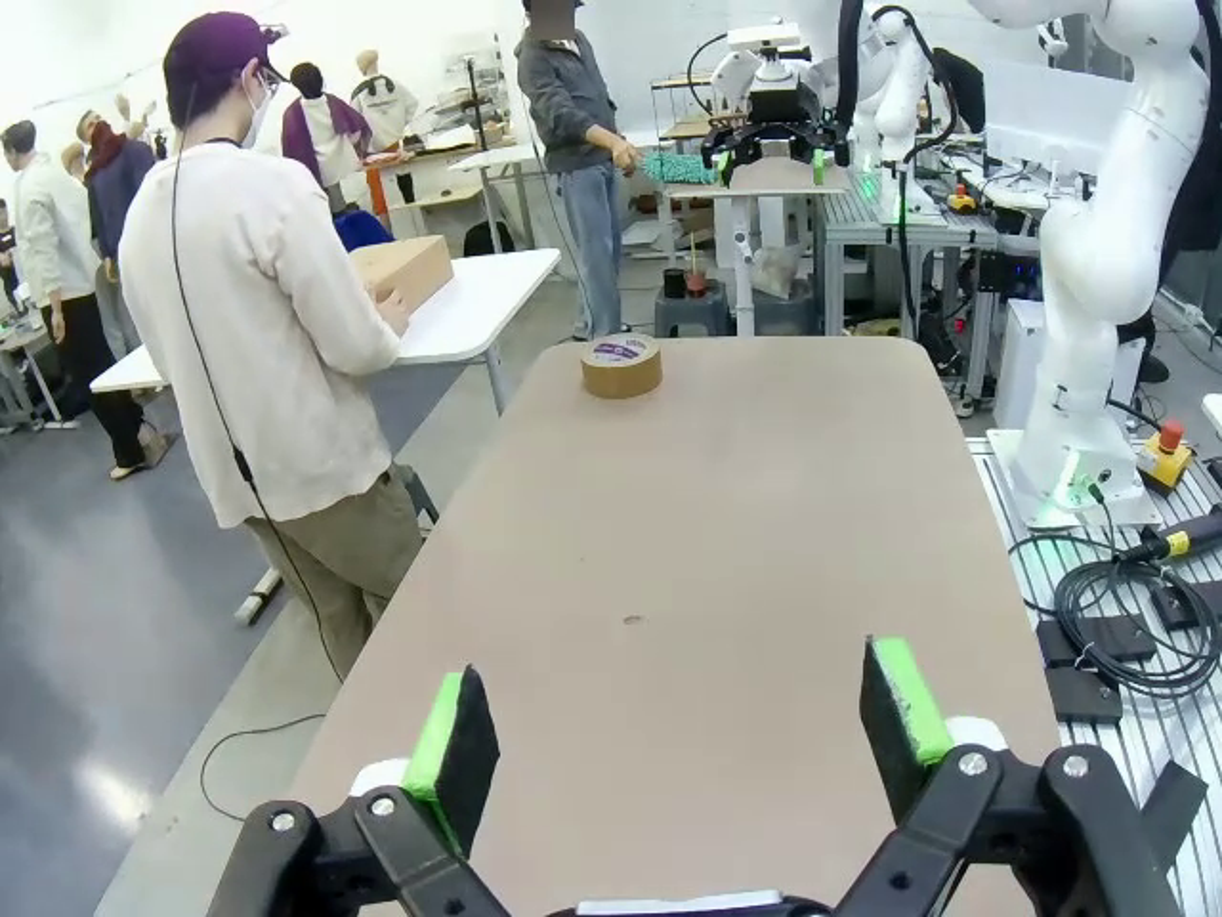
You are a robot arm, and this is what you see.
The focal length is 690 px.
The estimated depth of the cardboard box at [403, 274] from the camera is 135.5 cm.
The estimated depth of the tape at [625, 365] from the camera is 90.9 cm.
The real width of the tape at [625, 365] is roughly 11.0 cm.
